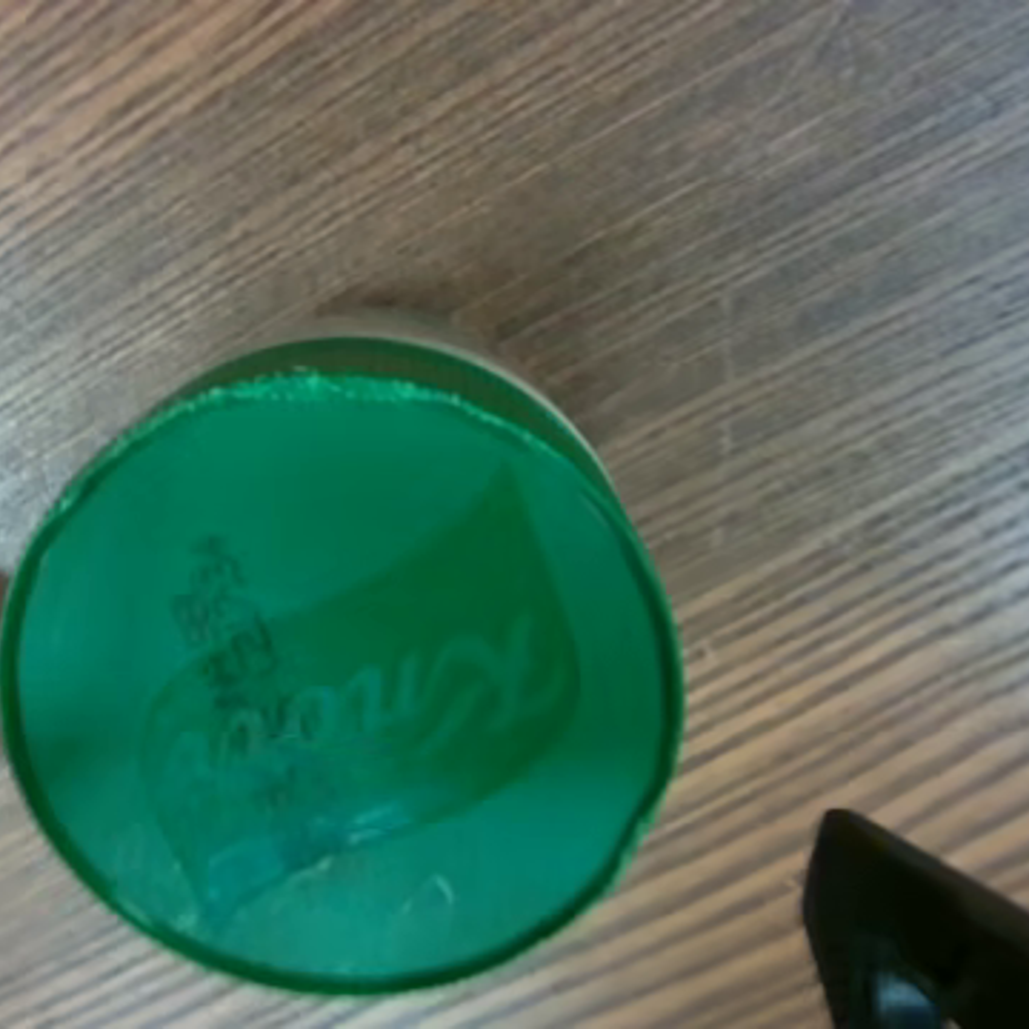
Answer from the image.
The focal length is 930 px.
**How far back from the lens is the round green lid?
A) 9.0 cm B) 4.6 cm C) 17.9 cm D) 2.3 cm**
A

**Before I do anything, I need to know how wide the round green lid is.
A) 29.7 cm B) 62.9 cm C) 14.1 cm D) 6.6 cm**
D

